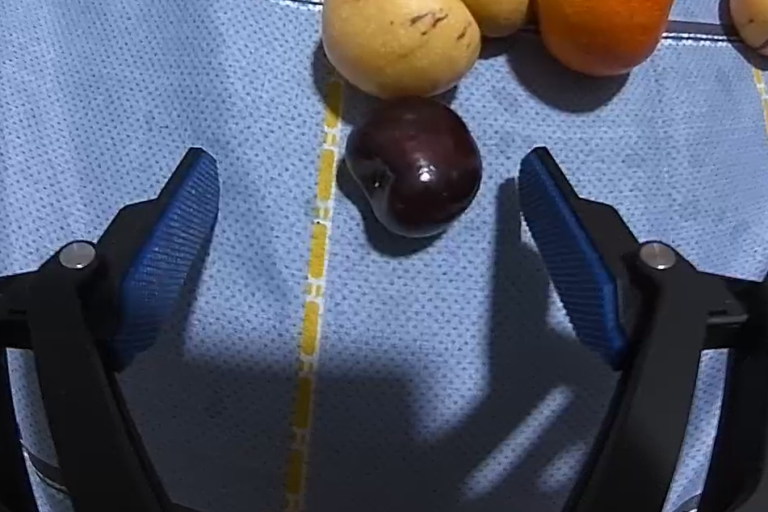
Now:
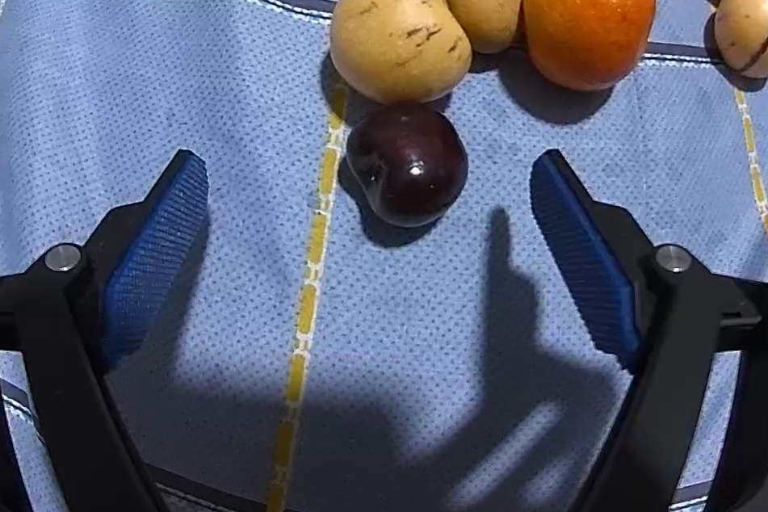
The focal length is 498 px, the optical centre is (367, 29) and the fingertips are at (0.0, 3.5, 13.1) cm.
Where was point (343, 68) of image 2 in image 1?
[338, 60]
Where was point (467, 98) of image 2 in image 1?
[476, 88]
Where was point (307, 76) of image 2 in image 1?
[297, 69]
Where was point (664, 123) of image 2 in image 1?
[684, 107]
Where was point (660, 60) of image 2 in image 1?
[676, 39]
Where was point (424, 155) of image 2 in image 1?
[434, 158]
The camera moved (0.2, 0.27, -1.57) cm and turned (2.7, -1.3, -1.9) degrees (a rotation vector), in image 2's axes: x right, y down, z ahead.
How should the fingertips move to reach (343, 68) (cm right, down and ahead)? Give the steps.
In image 1: (338, 60)
Lens distortion: small
Corrected for the turn = (338, 60) rotated by (-2.7, 1.3, 1.9) degrees = (348, 83)
Shift in y = 83 - 68 = 15 px
Pixels from centre = 83 - 29 = 54 px
Depth = (focal length * move down - pixels from centre * move ahead) / shift = (498 * 0.27 - 54 * (-1.57)) / 15 = (134.46 - (-84.78)) / 15 = 219.24 / 15 = 14.6 cm
Right of the camera = (x - centre x) * depth / focal length = (343 - 367) * 14.6 / 498 = -0.7 cm
Down from the camera = (y - centre y) * depth / focal length = (68 - 29) * 14.6 / 498 = 1.1 cm
From the fingertips = (right, down, depth) - fingertips = (-0.7, 1.1, 14.6) - (0.0, 3.5, 13.1) = (-0.7, -2.4, 1.5) cm
Is that point where the fingertips would close? no
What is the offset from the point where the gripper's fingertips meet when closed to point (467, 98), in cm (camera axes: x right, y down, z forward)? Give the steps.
In image 1: (476, 88)
Lens distortion: small
Corrected for the turn = (476, 88) rotated by (-2.7, 1.3, 1.9) degrees = (486, 116)
Shift in x = 486 - 467 = 19 px
Pixels from centre = 486 - 367 = 119 px
Depth = (focal length * move right - pixels from centre * move ahead) / shift = (498 * 0.2 - 119 * (-1.57)) / 19 = (99.6 - (-186.83)) / 19 = 286.43 / 19 = 15.1 cm
Right of the camera = (x - centre x) * depth / focal length = (467 - 367) * 15.1 / 498 = 3.0 cm
Down from the camera = (y - centre y) * depth / focal length = (98 - 29) * 15.1 / 498 = 2.1 cm
From the fingertips = (right, down, depth) - fingertips = (3.0, 2.1, 15.1) - (0.0, 3.5, 13.1) = (3.0, -1.4, 2.0) cm
Is that point where the fingertips would close? no
